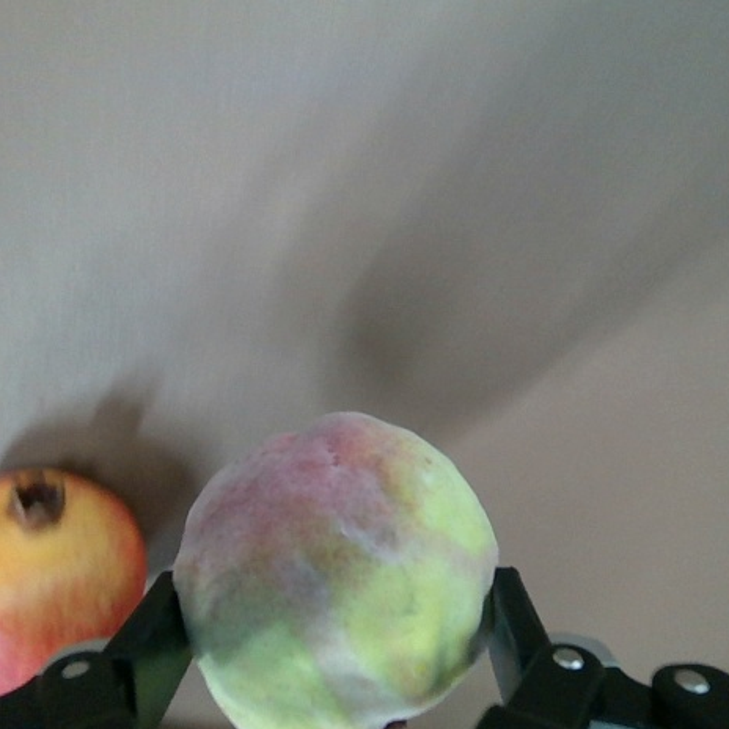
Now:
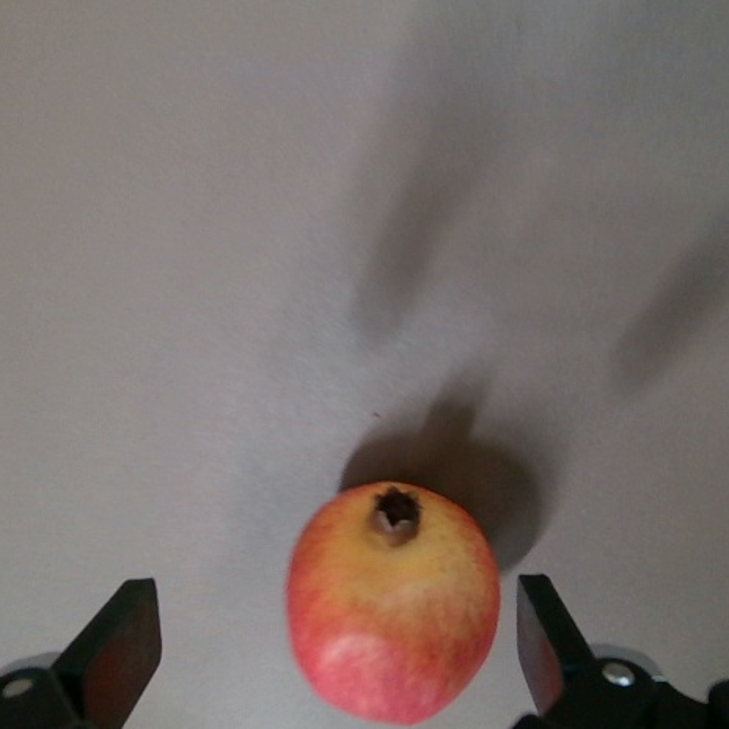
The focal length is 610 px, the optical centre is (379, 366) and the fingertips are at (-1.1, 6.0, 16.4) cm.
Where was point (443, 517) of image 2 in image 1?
[92, 508]
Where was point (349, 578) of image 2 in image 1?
out of view
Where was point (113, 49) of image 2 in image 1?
out of view
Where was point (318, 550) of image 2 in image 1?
out of view
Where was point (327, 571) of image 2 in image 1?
out of view
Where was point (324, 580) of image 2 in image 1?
out of view
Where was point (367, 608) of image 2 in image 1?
out of view
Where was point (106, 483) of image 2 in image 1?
out of view
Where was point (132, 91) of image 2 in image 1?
out of view
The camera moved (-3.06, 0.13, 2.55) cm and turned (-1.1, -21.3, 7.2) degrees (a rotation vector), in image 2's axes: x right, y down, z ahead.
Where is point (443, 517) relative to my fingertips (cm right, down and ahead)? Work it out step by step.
Match in image 1: (92, 508)
Lens distortion: small
Without the rotation = (92, 508) rotated by (1.1, 21.3, -7.2) degrees = (354, 502)
Shift in x = 354 - 443 = -89 px
Pixels from centre = 354 - 379 = -25 px
Depth = (focal length * move right - pixels from centre * move ahead) / shift = (610 * (-3.06) - (-25) * 2.55) / (-89) = (-1866.6 - (-63.75)) / (-89) = -1802.85 / (-89) = 20.3 cm
Right of the camera = (x - centre x) * depth / focal length = (443 - 379) * 20.3 / 610 = 2.1 cm
Down from the camera = (y - centre y) * depth / focal length = (517 - 366) * 20.3 / 610 = 5.0 cm
Offset = (right, down, depth) - fingertips = (2.1, 5.0, 20.3) - (-1.1, 6.0, 16.4) = (3.2, -1.0, 3.9) cm
If I closed now, would that point be between the fingertips? no
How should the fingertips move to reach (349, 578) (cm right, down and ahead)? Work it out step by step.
Match in image 1: out of view, so can't triangulate
Depth by eye ≈ 18.1 cm
Right of the camera = (x - centre x) * depth / focal length = (349 - 379) * 18.1 / 610 = -0.9 cm
Down from the camera = (y - centre y) * depth / focal length = (578 - 366) * 18.1 / 610 = 6.3 cm
Offset = (right, down, depth) - fingertips = (-0.9, 6.3, 18.1) - (-1.1, 6.0, 16.4) = (0.2, 0.3, 1.7) cm
If I closed now, would that point be between the fingertips? no
